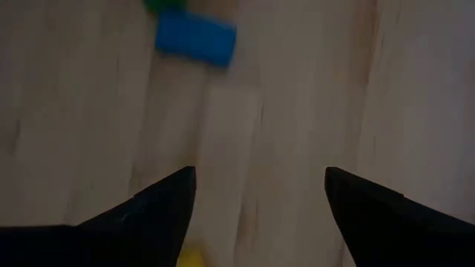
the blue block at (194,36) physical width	1.2 inches
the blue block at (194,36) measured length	2.4 inches
